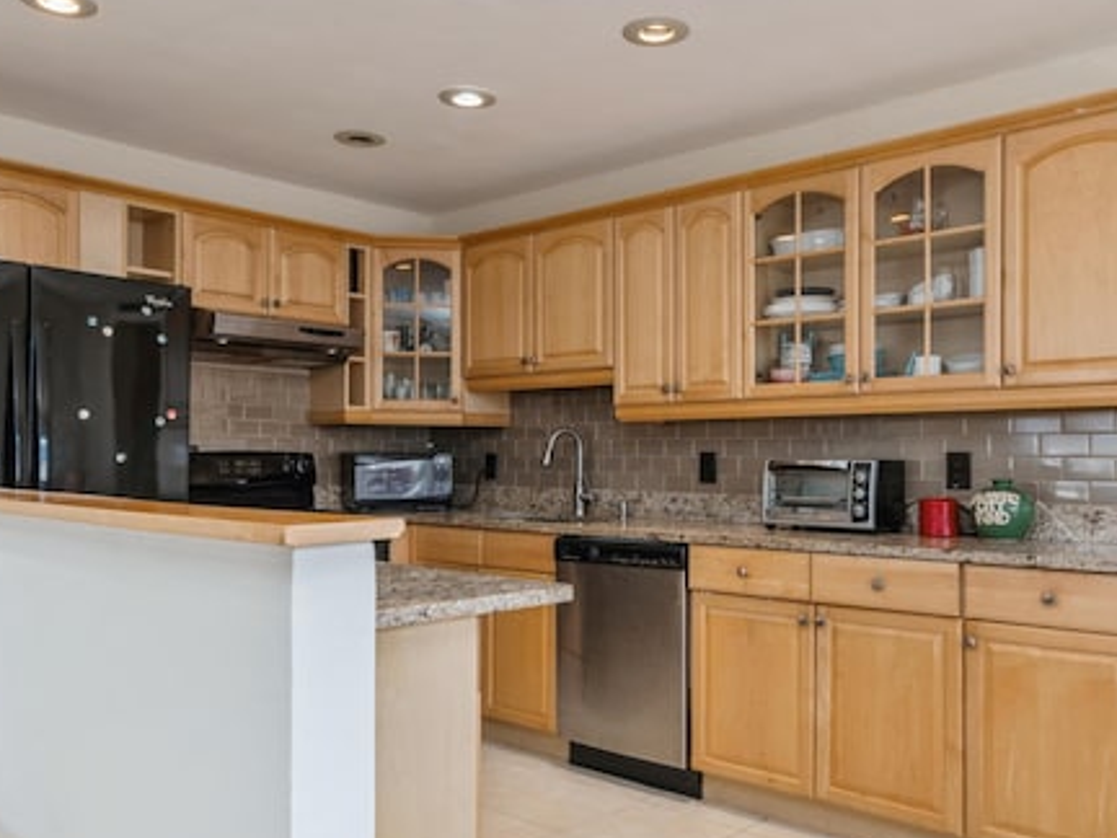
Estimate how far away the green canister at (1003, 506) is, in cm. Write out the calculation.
Edges: (971, 509), (1036, 509)
Actual span ≈ 19.7 cm
Span in the image = 1036 - 971 = 65 px
Focal length ≈ 1020 px
Depth = focal length × actual span / span in the image = 1020 × 19.7 / 65 = 309.1 cm
